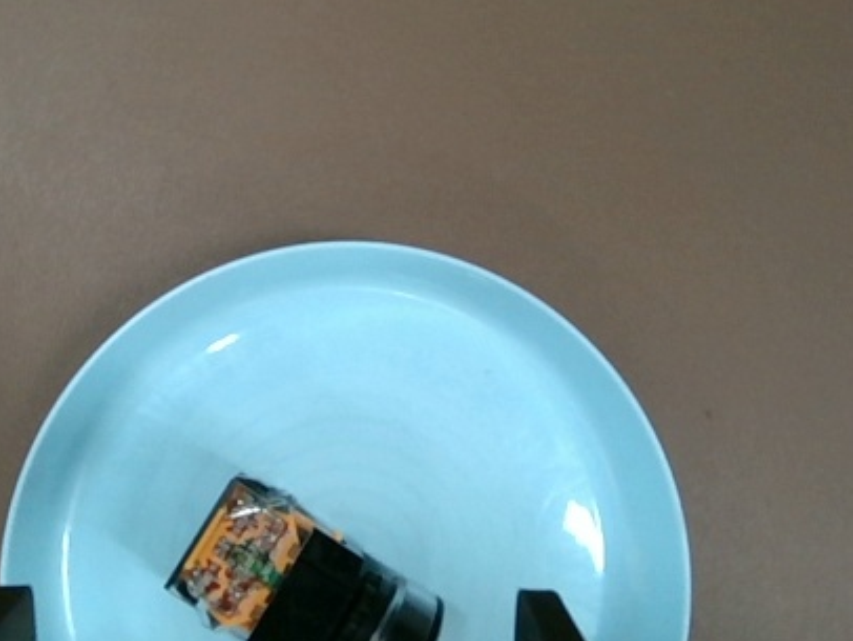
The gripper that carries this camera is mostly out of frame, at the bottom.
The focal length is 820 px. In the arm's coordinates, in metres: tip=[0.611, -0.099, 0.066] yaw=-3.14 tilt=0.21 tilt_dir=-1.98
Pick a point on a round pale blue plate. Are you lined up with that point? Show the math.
Round pale blue plate: pixel (387, 381)
Where the gripper would land: (272, 592)
Error right in the image ≈ 0.034 m
Error up in the image ≈ 0.053 m
Image right, in the arm's axes = (cos(yaw), sin(yaw)) = (cos(-3.14), sin(-3.14)) = (-1.000, -0.002)
Image up, in the arm's axes = (-sin(yaw), cos(yaw)) = (0.002, -1.000)
Move = error right × image right + error up × image up = 0.034 × (-1.000, -0.002) + 0.053 × (0.002, -1.000) = (-0.034, -0.053) m
Target = tip + move = (0.611, -0.099) + (-0.034, -0.053) = (0.577, -0.152) m
Length of the move = √((-0.034)² + (-0.053)²) = 0.063 m
Lined up (within 0.02 m)? 0.063 ≥ 0.02, so no
